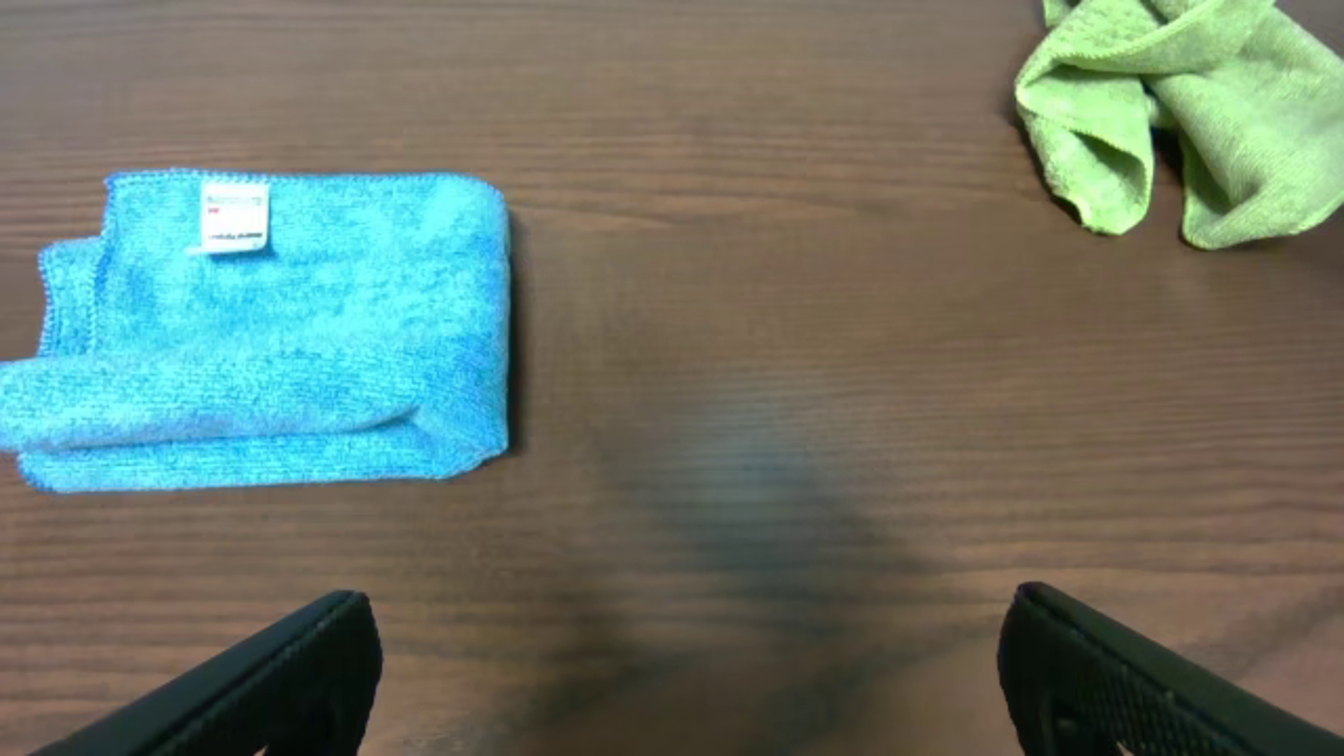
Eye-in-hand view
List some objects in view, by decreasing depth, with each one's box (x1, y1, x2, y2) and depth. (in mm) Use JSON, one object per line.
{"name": "green cloth", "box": [1016, 0, 1344, 248], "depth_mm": 301}
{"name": "blue towel", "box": [0, 170, 508, 491], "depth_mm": 221}

